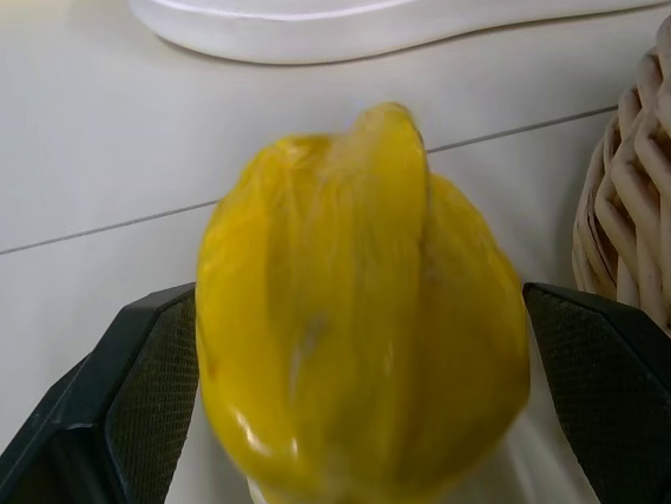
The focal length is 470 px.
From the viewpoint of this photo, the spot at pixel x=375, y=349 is 6.3 cm away.
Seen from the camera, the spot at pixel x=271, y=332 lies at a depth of 6.7 cm.
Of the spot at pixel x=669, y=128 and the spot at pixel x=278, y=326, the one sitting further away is the spot at pixel x=669, y=128.
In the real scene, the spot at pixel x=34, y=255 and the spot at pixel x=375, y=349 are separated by 13.5 cm, point to point.
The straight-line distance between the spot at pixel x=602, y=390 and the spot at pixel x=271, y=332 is 5.3 cm.
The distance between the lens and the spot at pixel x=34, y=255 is 14.9 cm.
